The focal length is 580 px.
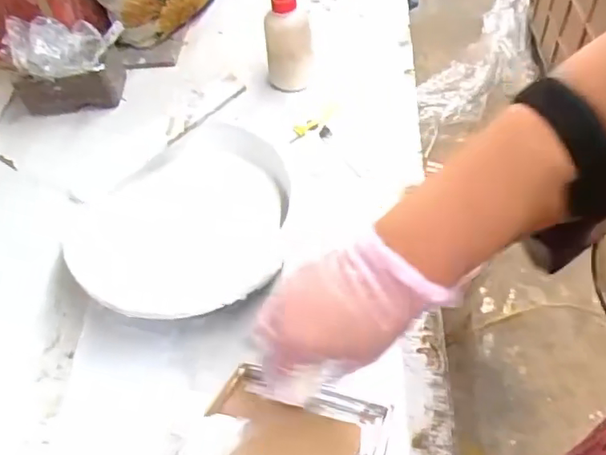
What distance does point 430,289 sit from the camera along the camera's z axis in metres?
0.322

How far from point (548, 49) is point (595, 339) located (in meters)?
0.776

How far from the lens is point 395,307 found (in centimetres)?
32.4

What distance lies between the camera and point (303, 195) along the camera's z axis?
2.057 ft

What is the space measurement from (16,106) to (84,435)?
479 mm

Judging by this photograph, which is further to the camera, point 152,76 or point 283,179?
point 152,76

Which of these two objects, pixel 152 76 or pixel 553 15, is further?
pixel 553 15

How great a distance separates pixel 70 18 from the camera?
74.2 centimetres

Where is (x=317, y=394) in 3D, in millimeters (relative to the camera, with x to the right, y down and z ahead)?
(10, 114, 392)

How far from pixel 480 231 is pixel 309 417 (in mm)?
163

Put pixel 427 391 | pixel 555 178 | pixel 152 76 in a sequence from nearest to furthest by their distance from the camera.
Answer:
1. pixel 555 178
2. pixel 427 391
3. pixel 152 76

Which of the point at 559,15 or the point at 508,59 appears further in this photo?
the point at 508,59

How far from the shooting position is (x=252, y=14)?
87.6 centimetres

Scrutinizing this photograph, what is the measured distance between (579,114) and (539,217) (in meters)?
0.060

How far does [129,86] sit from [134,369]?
16.91 inches

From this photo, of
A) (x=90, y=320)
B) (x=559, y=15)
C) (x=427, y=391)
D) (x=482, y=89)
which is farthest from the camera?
(x=482, y=89)

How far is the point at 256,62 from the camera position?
0.784 m

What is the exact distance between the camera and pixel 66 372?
1.769ft

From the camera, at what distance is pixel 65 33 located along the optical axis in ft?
2.369

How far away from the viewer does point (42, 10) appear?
2.357ft

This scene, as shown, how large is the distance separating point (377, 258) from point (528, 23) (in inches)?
62.69

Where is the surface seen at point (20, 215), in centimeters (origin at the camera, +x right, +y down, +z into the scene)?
(-31.9, -1.3, 65.0)

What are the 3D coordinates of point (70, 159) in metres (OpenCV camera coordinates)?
(-0.276, -0.080, 0.682)
